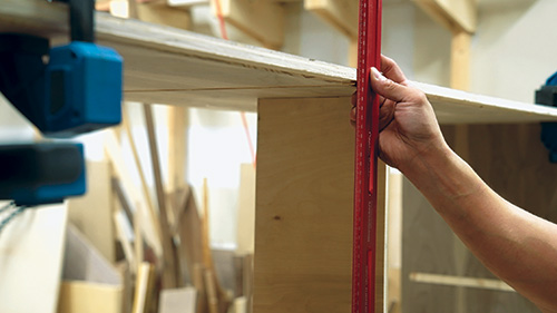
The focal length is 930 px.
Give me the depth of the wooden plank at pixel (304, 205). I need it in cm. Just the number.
136.9
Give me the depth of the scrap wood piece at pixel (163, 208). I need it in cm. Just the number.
282.6
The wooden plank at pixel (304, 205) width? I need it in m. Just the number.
0.138
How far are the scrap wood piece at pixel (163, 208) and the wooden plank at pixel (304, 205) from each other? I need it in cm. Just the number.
151.1
